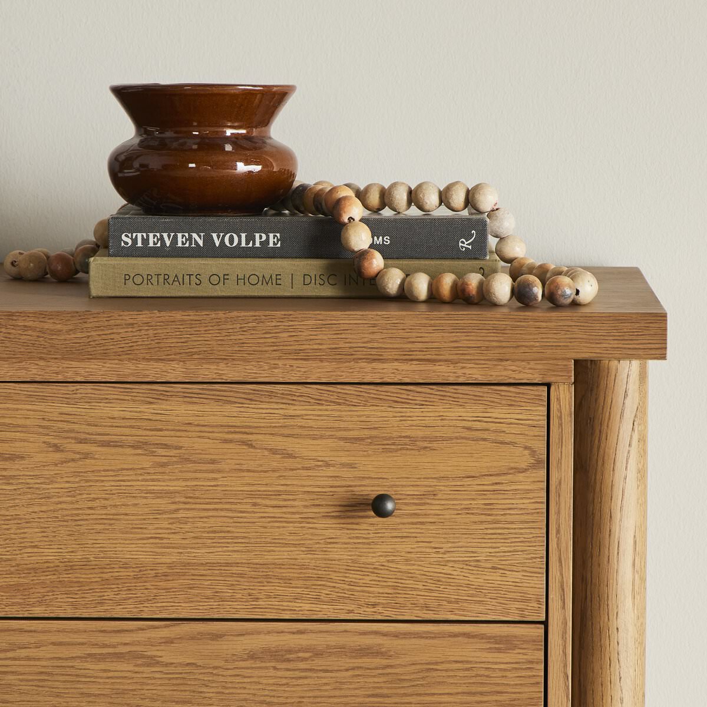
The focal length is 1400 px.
From end to end, how long is the olive green book at (255, 277) in meters?
0.310 m
width of the brown glass vase in meters?
0.136 m
How far are the stack of book at (276, 253) and the brown glass vase at (201, 148) from each other in meters?
0.099 m
In the real world which is larger: the gray hardcover book at (294, 237) or the vase flared rim?
The gray hardcover book
how long is the stack of book at (276, 253) actually, not in the image
In meters, please.
0.300 m
